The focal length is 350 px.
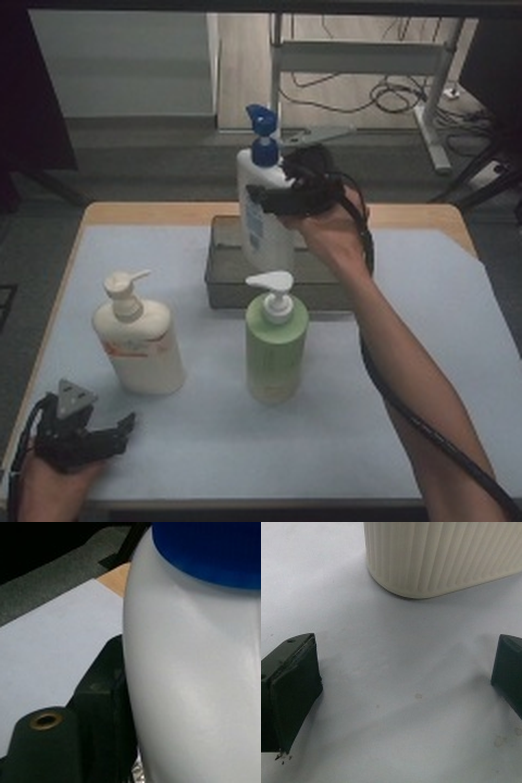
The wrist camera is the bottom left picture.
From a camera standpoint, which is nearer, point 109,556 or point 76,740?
point 76,740

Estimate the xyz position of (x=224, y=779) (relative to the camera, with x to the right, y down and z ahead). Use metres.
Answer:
(0.017, 0.022, 0.061)

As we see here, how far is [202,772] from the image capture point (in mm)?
62

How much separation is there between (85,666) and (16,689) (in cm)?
7.5

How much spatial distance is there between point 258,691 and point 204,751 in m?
0.01

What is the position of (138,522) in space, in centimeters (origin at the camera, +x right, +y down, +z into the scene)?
(3.7, -56.4, 151.0)

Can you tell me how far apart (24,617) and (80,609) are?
0.07 meters

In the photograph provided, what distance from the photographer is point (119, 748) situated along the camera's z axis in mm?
78

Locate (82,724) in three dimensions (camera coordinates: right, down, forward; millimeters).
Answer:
(-9, 15, 77)

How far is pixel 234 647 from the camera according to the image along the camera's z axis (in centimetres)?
6.5

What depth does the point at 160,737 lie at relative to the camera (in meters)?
0.07

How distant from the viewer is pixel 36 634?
1.527 ft

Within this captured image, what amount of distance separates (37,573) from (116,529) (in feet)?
1.51

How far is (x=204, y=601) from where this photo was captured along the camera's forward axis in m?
0.07

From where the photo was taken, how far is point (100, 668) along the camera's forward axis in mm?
85

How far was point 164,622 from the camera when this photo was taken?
0.07 m

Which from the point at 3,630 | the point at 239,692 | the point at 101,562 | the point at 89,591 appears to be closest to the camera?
the point at 239,692

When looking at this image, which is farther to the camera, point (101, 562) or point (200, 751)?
point (101, 562)

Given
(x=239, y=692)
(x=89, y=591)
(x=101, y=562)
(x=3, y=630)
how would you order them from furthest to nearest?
1. (x=101, y=562)
2. (x=89, y=591)
3. (x=3, y=630)
4. (x=239, y=692)

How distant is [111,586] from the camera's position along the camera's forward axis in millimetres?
529

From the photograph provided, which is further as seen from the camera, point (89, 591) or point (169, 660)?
point (89, 591)

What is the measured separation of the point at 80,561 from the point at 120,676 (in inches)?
63.62
